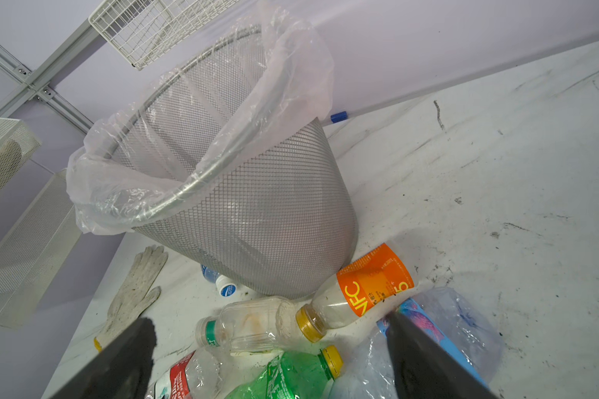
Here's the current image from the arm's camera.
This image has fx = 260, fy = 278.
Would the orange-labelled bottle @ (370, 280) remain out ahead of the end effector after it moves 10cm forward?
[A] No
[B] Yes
[B] Yes
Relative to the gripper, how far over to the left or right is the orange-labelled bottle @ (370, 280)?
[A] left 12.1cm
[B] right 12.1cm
[B] right 12.1cm
